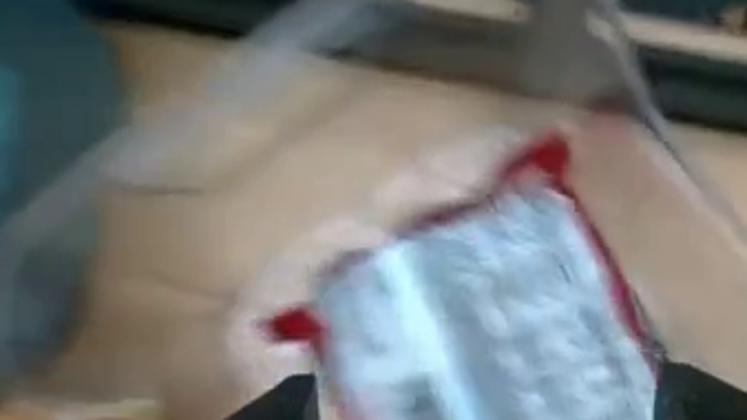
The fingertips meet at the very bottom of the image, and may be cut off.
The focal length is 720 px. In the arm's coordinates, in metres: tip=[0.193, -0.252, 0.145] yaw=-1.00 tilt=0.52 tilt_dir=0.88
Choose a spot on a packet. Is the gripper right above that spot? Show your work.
Packet: at (471, 326)
Spot straight below the gripper: (516, 404)
Gap right in the image ≈ -0.014 m
Gap up in the image ≈ 0.024 m
Image right, in the arm's axes = (cos(yaw), sin(yaw)) = (cos(-1.00), sin(-1.00)) = (0.540, -0.841)
Image up, in the arm's axes = (-sin(yaw), cos(yaw)) = (0.841, 0.540)
Move = gap right × image right + gap up × image up = -0.014 × (0.540, -0.841) + 0.024 × (0.841, 0.540) = (0.013, 0.025) m
Target = tip + move = (0.193, -0.252) + (0.013, 0.025) = (0.206, -0.227) m
Length of the move = √(0.013² + 0.025²) = 0.028 m
Lined up (within 0.02 m)? 0.028 ≥ 0.02, so no
